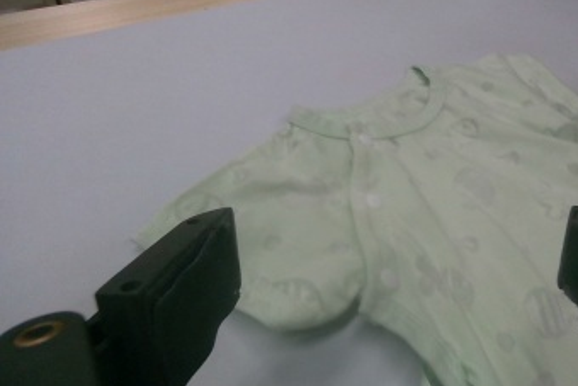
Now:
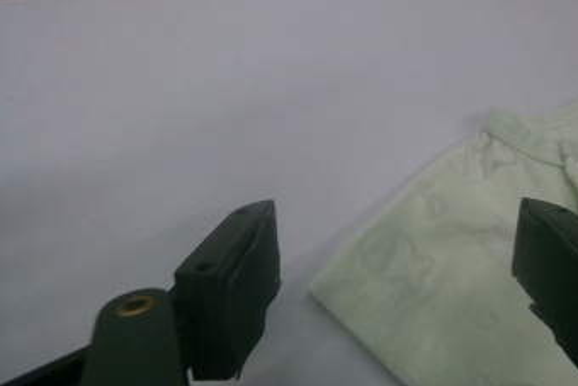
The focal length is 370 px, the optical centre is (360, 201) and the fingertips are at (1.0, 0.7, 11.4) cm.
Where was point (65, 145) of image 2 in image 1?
out of view
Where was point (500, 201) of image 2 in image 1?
[295, 167]
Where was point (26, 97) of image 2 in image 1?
out of view
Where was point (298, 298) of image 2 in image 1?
[121, 243]
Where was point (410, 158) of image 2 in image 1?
[226, 146]
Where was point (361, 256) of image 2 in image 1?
[175, 213]
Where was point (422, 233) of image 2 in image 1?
[229, 194]
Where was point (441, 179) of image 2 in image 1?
[251, 158]
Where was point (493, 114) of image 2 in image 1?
[294, 109]
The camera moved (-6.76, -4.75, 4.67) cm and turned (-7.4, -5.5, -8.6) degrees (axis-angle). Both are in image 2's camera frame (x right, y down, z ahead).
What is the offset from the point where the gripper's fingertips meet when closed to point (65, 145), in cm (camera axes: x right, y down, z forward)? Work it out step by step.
Match in image 1: out of view, so can't triangulate
Depth by eye ≈ 13.4 cm
Right of the camera = (x - centre x) * depth / focal length = (65 - 360) * 13.4 / 370 = -10.7 cm
Down from the camera = (y - centre y) * depth / focal length = (145 - 201) * 13.4 / 370 = -2.0 cm
Offset = (right, down, depth) - fingertips = (-10.7, -2.0, 13.4) - (1.0, 0.7, 11.4) = (-11.7, -2.7, 2.0) cm
Between the fingers? no
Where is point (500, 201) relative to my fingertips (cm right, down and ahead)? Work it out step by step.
Match in image 1: (295, 167)
Lens distortion: small
With the camera's turn undone = (295, 167) rotated by (7.4, 5.5, 8.6) degrees = (339, 112)
Shift in x = 339 - 500 = -161 px
Pixels from centre = 339 - 360 = -21 px
Depth = (focal length * move right - pixels from centre * move ahead) / shift = (370 * (-6.76) - (-21) * 4.67) / (-161) = (-2501.2 - (-98.07)) / (-161) = -2403.13 / (-161) = 14.9 cm
Right of the camera = (x - centre x) * depth / focal length = (500 - 360) * 14.9 / 370 = 5.6 cm
Down from the camera = (y - centre y) * depth / focal length = (201 - 201) * 14.9 / 370 = 0.0 cm
Offset = (right, down, depth) - fingertips = (5.6, 0.0, 14.9) - (1.0, 0.7, 11.4) = (4.6, -0.7, 3.5) cm
Between the fingers? no
